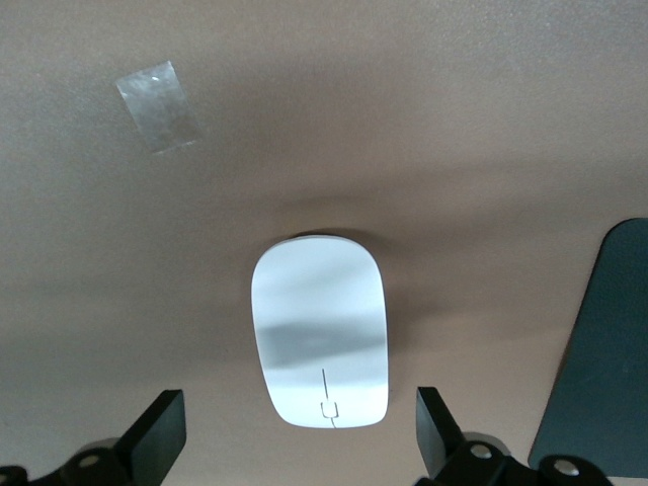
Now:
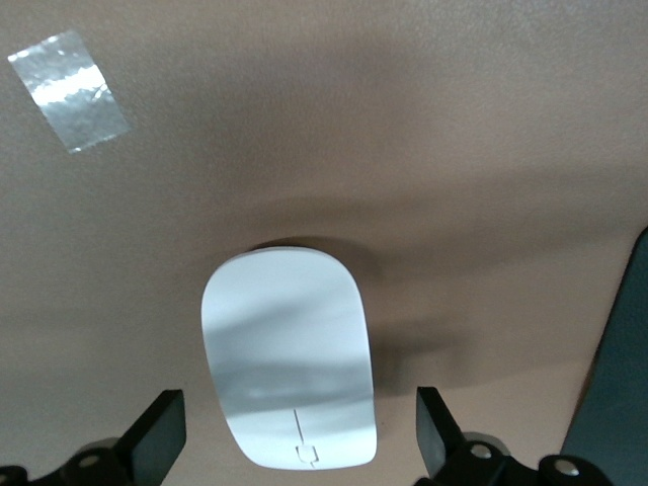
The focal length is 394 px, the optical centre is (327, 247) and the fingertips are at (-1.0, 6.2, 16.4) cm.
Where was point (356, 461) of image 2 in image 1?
[370, 420]
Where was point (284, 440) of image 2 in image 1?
[314, 394]
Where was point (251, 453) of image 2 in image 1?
[281, 409]
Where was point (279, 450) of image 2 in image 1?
[306, 405]
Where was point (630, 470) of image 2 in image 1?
[600, 438]
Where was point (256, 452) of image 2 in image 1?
[286, 407]
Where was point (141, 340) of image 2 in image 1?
[193, 311]
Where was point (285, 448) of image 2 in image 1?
[311, 403]
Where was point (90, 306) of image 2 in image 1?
[153, 281]
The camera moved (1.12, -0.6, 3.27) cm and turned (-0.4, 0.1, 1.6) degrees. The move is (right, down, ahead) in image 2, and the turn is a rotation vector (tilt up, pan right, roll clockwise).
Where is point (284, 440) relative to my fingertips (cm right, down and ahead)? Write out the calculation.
Match in image 1: (314, 394)
Lens distortion: small
With the camera's turn undone = (314, 394) rotated by (0.4, -0.1, -1.6) degrees = (317, 391)
Shift in y = 391 − 440 = -49 px
Pixels from centre = 391 − 247 = 144 px
Depth = (focal length × move down − pixels from centre × move ahead) ÷ shift = (394 × (-0.6) − 144 × 3.27) ÷ (-49) = (-236.4 − 470.88) ÷ (-49) = -707.28 ÷ (-49) = 14.4 cm
Right of the camera = (x − centre x) × depth ÷ focal length = (284 − 327) × 14.4 ÷ 394 = -1.6 cm
Down from the camera = (y − centre y) × depth ÷ focal length = (440 − 247) × 14.4 ÷ 394 = 7.1 cm
Offset = (right, down, depth) − fingertips = (-1.6, 7.1, 14.4) − (-1.0, 6.2, 16.4) = (-0.6, 0.9, -2.0) cm
Between the fingers? yes
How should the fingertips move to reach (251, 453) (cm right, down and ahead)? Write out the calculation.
Match in image 1: (281, 409)
Lens distortion: small
With the camera's turn undone = (281, 409) rotated by (0.4, -0.1, -1.6) degrees = (285, 407)
Shift in y = 407 − 453 = -46 px
Pixels from centre = 407 − 247 = 160 px
Depth = (focal length × move down − pixels from centre × move ahead) ÷ shift = (394 × (-0.6) − 160 × 3.27) ÷ (-46) = (-236.4 − 523.2) ÷ (-46) = -759.6 ÷ (-46) = 16.5 cm
Right of the camera = (x − centre x) × depth ÷ focal length = (251 − 327) × 16.5 ÷ 394 = -3.2 cm
Down from the camera = (y − centre y) × depth ÷ focal length = (453 − 247) × 16.5 ÷ 394 = 8.6 cm
Offset = (right, down, depth) − fingertips = (-3.2, 8.6, 16.5) − (-1.0, 6.2, 16.4) = (-2.2, 2.4, 0.1) cm
Between the fingers? no
